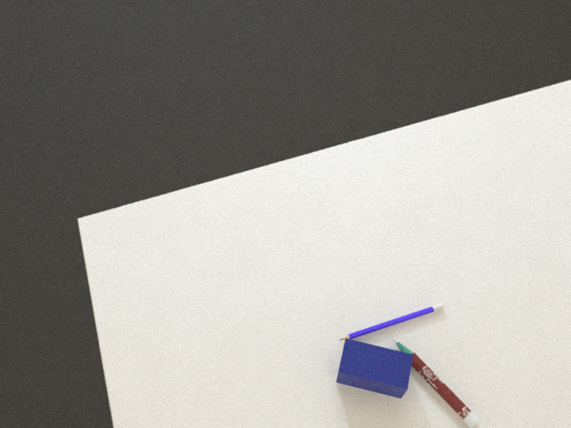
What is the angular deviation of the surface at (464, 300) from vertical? about 90°
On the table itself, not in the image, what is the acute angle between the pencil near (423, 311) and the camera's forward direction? about 74°
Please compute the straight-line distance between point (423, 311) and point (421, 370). about 8 cm
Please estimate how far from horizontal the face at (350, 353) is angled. about 0°
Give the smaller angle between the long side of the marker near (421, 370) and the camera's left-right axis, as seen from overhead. about 50°
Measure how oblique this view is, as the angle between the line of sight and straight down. about 29°
